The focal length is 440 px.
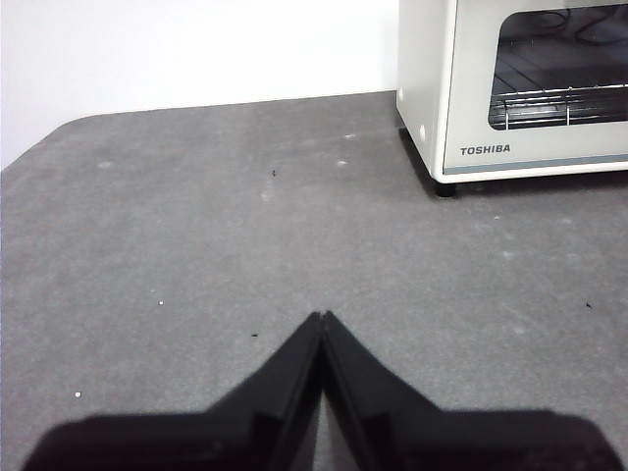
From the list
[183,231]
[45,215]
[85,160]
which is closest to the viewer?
[183,231]

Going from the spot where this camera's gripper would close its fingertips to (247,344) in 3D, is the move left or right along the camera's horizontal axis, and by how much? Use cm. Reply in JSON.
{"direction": "left", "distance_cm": 4.7}

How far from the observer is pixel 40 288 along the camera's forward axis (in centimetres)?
33.8

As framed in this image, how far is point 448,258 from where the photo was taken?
33.8 cm

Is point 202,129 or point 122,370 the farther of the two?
point 202,129

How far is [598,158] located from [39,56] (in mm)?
714

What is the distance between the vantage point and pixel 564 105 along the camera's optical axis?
0.35 meters

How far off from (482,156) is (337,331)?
301 millimetres

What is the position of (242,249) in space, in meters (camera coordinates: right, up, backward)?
(-0.064, -0.011, -0.365)

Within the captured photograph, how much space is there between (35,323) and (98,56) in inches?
18.92

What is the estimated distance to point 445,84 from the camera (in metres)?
0.34

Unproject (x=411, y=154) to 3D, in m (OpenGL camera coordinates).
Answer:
(0.100, 0.091, -0.496)

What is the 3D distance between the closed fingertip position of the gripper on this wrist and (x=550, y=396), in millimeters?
172

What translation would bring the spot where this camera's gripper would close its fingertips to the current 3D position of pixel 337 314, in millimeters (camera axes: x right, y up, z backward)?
(9, -23, -172)

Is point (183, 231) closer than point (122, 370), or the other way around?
point (122, 370)

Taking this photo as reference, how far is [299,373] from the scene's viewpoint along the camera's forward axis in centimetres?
9.2

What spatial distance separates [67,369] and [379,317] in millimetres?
195

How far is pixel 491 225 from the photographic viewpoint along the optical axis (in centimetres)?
37.1

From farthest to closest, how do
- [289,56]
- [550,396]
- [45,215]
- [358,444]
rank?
[289,56] → [45,215] → [550,396] → [358,444]

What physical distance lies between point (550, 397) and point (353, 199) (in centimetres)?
24.0

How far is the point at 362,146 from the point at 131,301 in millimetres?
314

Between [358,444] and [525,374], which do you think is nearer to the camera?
[358,444]

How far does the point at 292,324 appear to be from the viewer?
0.952 ft

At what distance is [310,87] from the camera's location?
67.8 cm

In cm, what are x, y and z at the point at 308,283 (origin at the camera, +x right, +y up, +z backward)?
(-0.9, -3.4, -32.4)

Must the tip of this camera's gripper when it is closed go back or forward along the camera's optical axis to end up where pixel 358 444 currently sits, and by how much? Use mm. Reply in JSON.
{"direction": "back", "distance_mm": 48}

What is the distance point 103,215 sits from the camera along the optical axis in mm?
427
